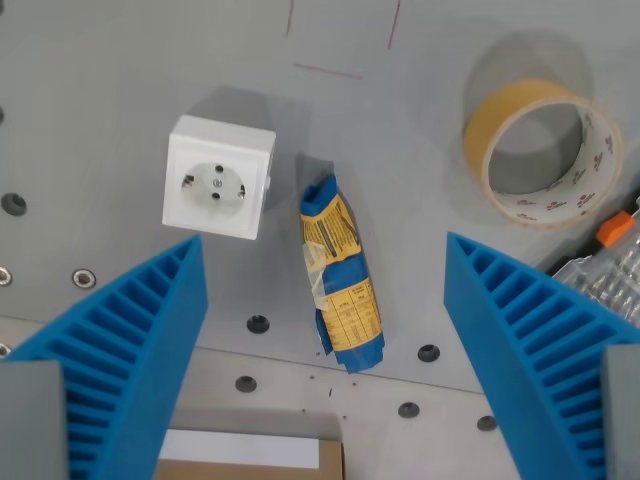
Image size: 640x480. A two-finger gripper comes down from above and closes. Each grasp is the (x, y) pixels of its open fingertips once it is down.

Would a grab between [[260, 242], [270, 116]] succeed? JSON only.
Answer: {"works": true}

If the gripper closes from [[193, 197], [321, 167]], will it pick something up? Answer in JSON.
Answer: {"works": false, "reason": "finger_hits_object"}

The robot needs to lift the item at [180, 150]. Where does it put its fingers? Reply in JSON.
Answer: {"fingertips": [[157, 163], [282, 186]]}

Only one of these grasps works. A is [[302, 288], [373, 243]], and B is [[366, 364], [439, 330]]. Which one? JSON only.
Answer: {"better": "A", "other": "slips"}

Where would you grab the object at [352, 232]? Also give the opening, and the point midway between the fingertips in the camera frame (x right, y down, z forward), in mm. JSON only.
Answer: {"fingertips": [[296, 281], [381, 263]], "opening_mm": 65, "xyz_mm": [12, 20, 449]}

